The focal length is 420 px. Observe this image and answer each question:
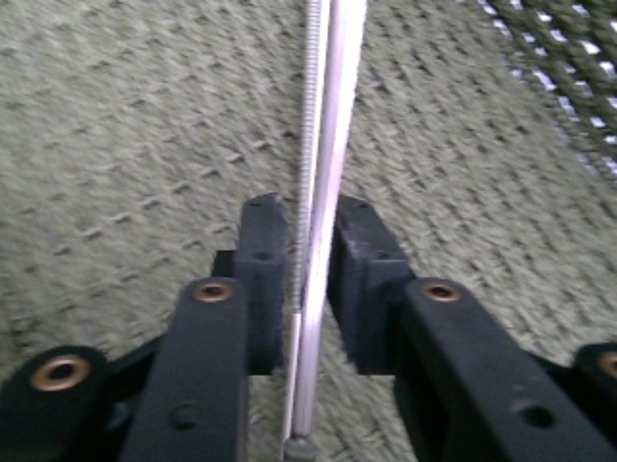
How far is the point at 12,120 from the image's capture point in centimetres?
17.2

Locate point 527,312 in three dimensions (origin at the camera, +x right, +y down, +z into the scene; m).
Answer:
(0.091, 0.034, 0.181)

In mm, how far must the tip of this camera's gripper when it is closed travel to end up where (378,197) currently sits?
84

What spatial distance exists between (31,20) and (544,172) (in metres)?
0.25

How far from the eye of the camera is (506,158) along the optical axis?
196mm

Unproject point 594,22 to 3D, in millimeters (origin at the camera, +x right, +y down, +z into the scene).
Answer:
(112, -82, 172)

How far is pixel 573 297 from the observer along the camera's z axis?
0.18 m

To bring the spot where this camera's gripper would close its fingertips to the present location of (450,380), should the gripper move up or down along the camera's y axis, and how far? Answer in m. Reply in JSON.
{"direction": "down", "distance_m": 0.026}

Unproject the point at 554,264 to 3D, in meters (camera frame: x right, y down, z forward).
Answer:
(0.105, 0.015, 0.187)

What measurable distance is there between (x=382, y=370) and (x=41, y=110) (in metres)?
0.18

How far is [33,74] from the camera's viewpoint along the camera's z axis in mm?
178

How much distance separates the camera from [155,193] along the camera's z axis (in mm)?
172

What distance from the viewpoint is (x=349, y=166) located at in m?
0.19

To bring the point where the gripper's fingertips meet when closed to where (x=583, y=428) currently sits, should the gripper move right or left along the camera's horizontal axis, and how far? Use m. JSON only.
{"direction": "right", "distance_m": 0.036}

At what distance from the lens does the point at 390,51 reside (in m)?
0.20

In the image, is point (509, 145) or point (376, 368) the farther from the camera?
point (509, 145)

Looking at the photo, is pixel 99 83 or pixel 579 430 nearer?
pixel 579 430

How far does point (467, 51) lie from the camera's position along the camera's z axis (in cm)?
20.7

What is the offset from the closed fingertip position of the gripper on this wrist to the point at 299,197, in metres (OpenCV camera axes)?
(-0.001, -0.010, 0.071)

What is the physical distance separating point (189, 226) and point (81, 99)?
7.7 cm

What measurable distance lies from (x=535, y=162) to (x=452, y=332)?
0.521 feet

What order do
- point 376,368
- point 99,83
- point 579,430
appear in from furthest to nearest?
point 99,83
point 376,368
point 579,430

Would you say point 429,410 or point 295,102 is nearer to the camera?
point 429,410

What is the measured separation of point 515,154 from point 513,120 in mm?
17

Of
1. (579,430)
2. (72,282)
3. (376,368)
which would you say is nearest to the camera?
(579,430)

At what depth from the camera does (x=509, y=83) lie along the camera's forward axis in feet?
0.67

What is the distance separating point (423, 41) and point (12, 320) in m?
0.22
